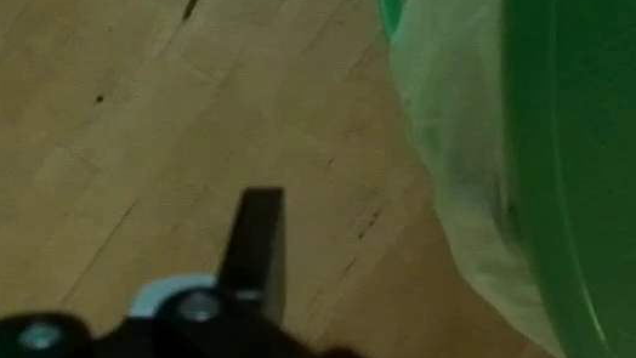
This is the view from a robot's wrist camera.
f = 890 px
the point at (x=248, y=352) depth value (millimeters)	106
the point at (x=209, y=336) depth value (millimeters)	111
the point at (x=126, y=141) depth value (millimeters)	436
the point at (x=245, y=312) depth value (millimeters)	117
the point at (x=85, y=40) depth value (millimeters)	420
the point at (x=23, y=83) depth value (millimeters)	426
